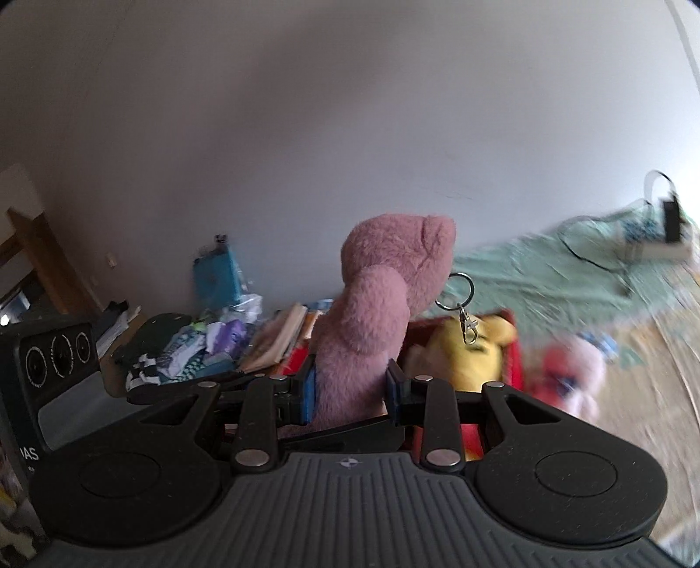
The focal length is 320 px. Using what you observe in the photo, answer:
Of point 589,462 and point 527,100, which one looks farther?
point 527,100

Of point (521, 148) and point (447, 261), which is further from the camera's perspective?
point (521, 148)

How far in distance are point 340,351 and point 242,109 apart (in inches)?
30.44

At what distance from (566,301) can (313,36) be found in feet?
2.236

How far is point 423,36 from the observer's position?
46.3 cm

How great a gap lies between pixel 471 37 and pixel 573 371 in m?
0.557

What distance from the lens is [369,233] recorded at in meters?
0.138

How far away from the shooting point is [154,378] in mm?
747

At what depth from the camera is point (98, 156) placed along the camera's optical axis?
3.345 ft

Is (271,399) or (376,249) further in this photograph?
(376,249)

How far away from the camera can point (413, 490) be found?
49 mm

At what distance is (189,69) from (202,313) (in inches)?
30.81

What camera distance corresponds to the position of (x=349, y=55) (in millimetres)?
535

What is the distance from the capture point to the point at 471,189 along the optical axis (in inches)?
24.07

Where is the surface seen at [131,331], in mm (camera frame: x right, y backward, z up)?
(-867, -1079, -189)

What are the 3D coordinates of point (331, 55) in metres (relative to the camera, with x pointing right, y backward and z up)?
(-0.039, -0.546, 0.464)

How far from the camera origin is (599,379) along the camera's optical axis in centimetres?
24.9

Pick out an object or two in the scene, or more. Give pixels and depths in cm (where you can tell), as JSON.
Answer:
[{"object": "bear", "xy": [385, 297], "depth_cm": 12.3}, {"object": "metal keyring", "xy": [460, 293]}, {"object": "charger", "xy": [671, 221]}, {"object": "yellow plush", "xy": [477, 350], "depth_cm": 24.8}, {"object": "small pink plush", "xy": [578, 372], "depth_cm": 26.1}]
